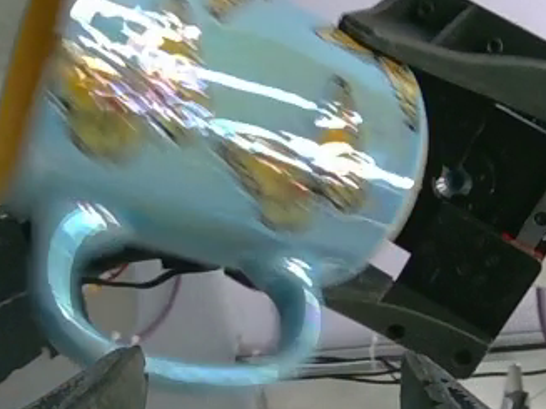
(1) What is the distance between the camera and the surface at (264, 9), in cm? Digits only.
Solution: 20.6
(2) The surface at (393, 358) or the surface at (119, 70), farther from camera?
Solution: surface at (393, 358)
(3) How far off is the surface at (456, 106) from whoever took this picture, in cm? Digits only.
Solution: 29.4
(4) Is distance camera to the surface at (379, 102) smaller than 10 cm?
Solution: Nope.
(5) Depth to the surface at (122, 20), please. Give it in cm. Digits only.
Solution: 18.3
